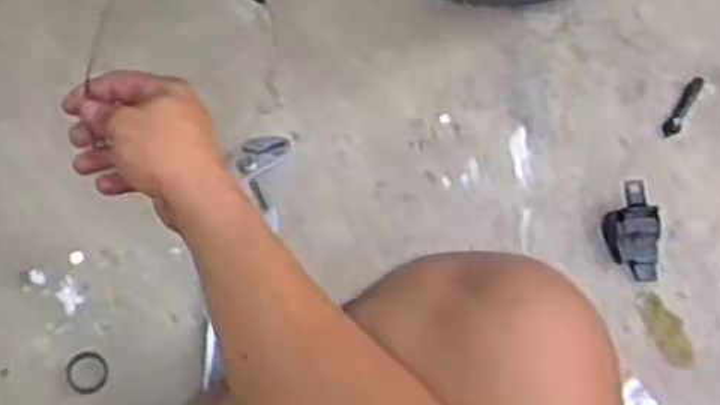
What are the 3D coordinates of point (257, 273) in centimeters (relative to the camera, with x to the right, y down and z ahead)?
(-6.0, 4.1, 57.7)

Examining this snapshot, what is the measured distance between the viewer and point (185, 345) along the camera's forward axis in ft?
2.664

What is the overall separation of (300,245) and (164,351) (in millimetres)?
156

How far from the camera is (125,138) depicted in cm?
62.5

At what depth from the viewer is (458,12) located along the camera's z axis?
0.977m

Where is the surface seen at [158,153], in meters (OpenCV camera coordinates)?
(-0.127, -0.031, 0.617)

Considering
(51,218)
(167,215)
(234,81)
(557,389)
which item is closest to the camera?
(557,389)

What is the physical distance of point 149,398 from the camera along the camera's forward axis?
79.7 centimetres

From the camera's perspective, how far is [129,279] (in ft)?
2.733

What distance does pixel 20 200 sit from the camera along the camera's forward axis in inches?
33.64

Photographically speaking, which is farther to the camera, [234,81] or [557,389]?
[234,81]

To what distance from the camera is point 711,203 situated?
3.148 ft

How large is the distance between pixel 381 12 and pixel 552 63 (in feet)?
0.556

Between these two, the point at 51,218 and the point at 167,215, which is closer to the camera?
the point at 167,215

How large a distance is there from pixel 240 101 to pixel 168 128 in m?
0.337

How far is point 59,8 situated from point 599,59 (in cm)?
52.6

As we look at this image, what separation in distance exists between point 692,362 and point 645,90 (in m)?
0.266

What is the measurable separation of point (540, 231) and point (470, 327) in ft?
1.146

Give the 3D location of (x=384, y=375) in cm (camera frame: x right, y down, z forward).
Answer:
(1.2, 9.1, 53.3)

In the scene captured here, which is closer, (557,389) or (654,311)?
(557,389)

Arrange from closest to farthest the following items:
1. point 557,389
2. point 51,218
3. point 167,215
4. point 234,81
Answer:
point 557,389, point 167,215, point 51,218, point 234,81

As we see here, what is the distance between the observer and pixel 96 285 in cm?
82.7

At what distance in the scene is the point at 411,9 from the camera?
0.987 meters
